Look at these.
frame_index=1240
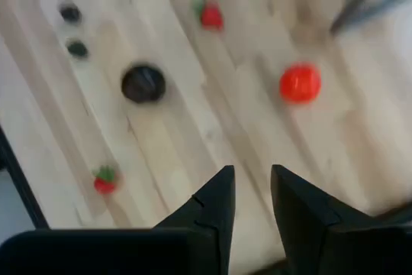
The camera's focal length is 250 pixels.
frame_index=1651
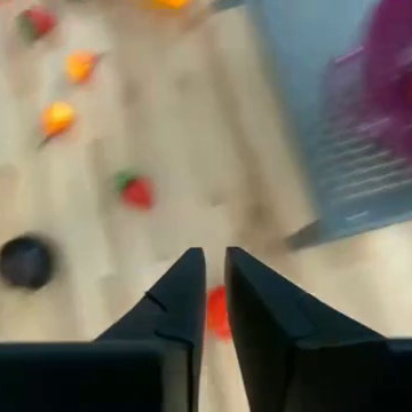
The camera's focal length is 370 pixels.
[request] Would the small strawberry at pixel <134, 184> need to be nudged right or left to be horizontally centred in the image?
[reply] right
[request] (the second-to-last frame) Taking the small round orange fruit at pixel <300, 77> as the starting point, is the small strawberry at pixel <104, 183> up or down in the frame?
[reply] down
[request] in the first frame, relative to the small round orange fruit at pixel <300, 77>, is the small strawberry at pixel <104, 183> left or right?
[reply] left
